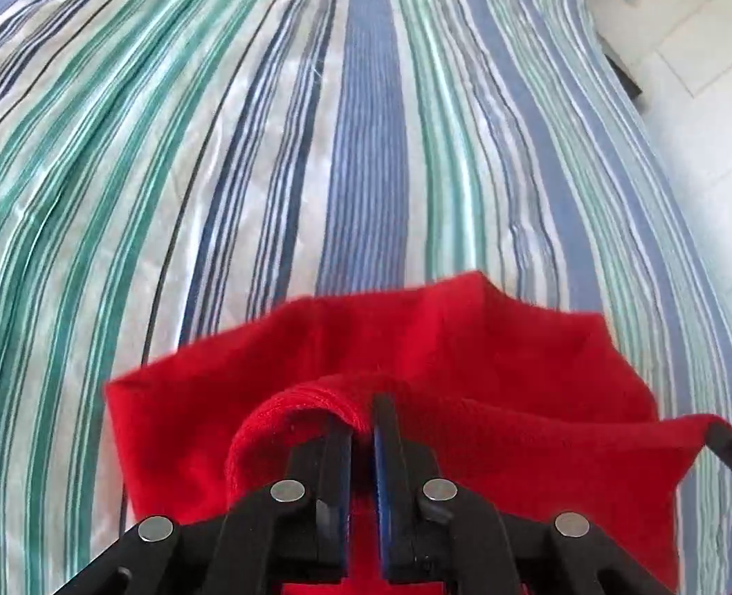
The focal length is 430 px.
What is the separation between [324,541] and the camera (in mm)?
69

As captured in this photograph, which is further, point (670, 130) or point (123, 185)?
point (670, 130)

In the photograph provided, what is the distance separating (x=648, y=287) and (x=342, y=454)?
45.0 centimetres

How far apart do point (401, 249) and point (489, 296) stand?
0.188 feet

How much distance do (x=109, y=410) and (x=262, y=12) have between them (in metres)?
0.31

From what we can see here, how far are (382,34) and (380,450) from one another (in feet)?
1.31

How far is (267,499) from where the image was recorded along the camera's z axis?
73 millimetres

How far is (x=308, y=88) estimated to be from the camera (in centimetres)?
26.2

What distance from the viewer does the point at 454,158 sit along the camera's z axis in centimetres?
30.3

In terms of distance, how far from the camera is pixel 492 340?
0.24m

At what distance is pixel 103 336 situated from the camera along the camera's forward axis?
0.15 meters

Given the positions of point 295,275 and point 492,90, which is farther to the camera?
point 492,90

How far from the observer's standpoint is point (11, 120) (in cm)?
15.1

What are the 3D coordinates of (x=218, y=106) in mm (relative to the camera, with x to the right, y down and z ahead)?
(-85, -111, 220)

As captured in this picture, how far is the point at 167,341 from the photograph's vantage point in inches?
6.30

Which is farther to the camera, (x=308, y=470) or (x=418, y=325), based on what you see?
(x=418, y=325)

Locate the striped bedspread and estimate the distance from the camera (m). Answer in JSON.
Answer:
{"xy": [155, 129], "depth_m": 0.194}

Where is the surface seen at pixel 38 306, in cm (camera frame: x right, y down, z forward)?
(-13.3, 0.4, 13.6)
